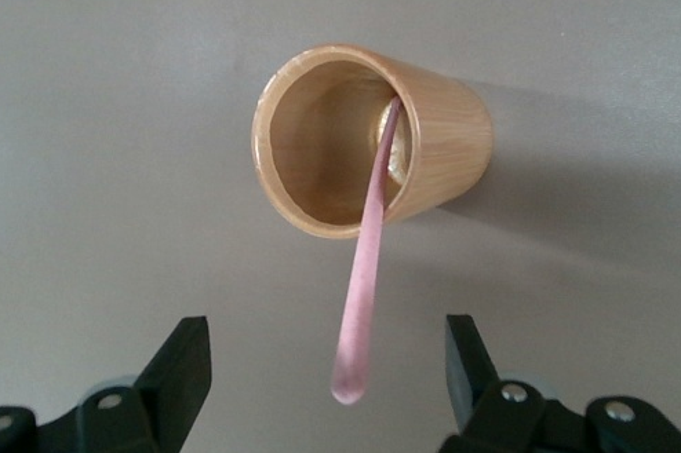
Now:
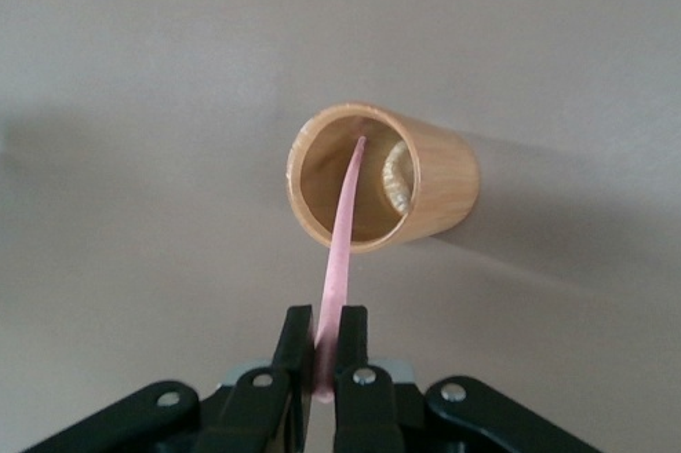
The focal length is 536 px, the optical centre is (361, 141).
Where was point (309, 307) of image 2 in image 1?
on the gripper
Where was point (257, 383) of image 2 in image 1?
on the gripper
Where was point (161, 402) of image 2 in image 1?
on the gripper
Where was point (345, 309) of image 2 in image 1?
on the gripper
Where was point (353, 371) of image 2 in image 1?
on the gripper
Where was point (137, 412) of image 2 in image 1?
on the gripper
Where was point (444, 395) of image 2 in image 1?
on the gripper
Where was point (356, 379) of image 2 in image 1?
on the gripper
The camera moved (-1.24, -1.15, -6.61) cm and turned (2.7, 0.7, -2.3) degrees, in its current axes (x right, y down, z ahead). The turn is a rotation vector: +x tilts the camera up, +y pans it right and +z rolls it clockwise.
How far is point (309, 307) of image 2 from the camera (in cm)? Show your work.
In image 1: it moves with the camera, so can't triangulate
Estimated depth ≈ 16.1 cm
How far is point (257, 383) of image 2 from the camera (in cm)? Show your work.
In image 1: it moves with the camera, so can't triangulate
Estimated depth ≈ 11.5 cm
